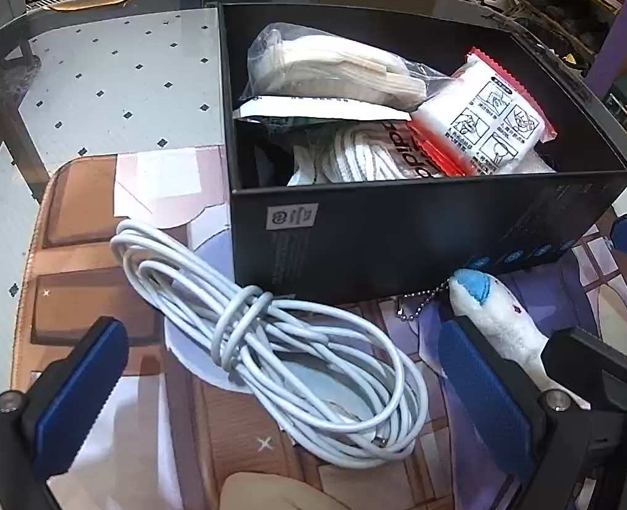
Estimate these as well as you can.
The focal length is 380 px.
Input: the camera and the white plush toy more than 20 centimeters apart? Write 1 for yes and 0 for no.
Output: 0
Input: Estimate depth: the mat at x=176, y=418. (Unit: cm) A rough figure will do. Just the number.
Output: 12
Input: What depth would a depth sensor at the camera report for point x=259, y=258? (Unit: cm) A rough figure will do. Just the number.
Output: 11
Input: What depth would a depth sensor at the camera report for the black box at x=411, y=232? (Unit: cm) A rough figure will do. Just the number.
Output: 11
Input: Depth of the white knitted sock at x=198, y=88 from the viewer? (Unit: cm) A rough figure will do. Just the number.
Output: not visible
